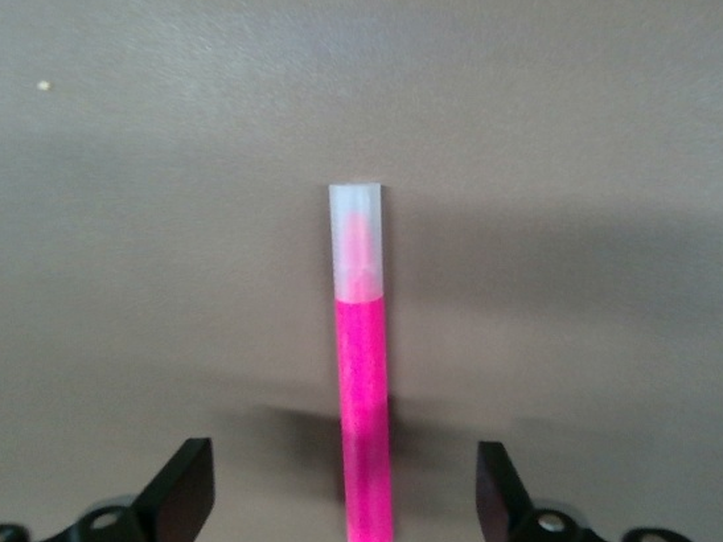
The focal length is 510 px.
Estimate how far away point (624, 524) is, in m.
0.176
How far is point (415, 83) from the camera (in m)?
0.150
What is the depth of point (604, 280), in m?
0.158
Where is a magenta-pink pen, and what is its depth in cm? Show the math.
Position in the image: (356, 204)
Edge pixels: (339, 377), (386, 375)
Apparent span = sqrt((386 - 339)**2 + (377 - 375)**2) = 47 px
Real span ~ 1.5 cm
Distance = focal length * real span / apparent span = 510 * 1.5 / 47 = 16.3 cm
